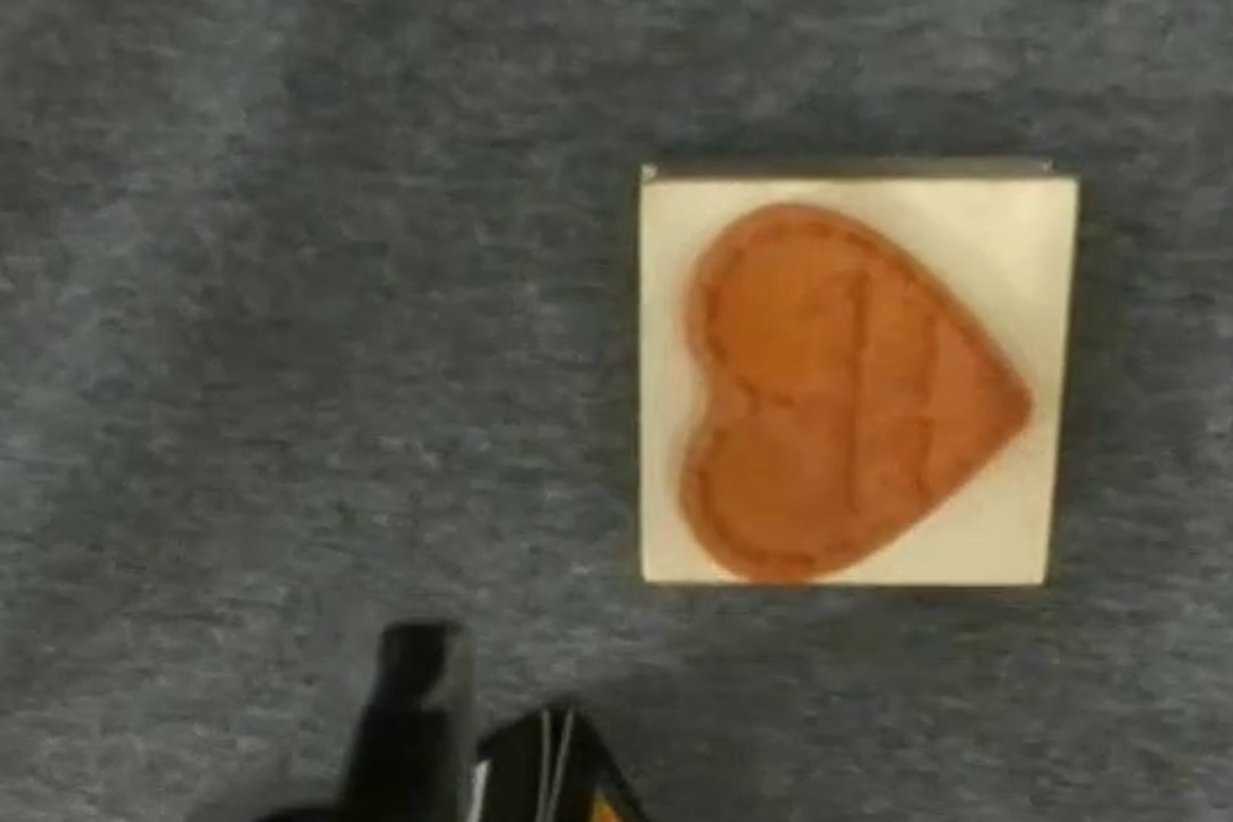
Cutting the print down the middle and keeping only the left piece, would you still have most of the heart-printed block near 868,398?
no
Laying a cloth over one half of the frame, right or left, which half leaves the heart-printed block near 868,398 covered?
right
